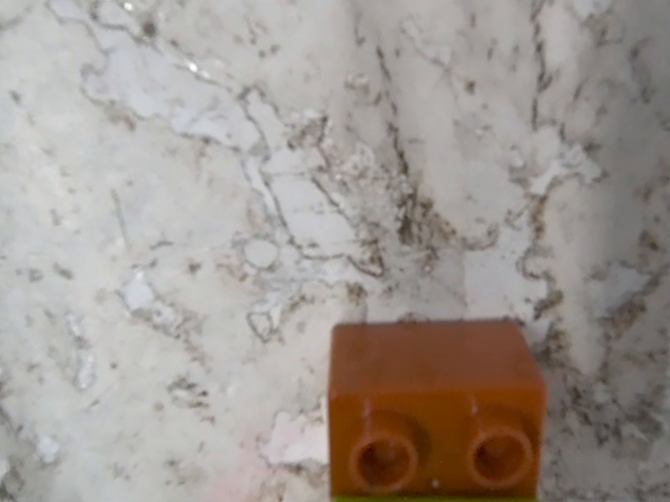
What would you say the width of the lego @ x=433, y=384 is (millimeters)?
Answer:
About 30 mm
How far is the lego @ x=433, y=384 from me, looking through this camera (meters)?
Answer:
About 0.095 m
